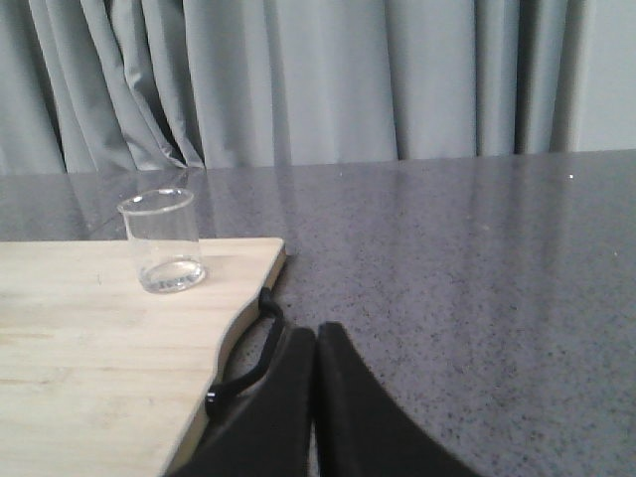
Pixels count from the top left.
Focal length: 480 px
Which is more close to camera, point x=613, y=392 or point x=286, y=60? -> point x=613, y=392
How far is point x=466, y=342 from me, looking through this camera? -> 28.3 cm
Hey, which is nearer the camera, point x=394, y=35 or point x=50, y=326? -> point x=50, y=326
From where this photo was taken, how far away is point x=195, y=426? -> 21.6 cm
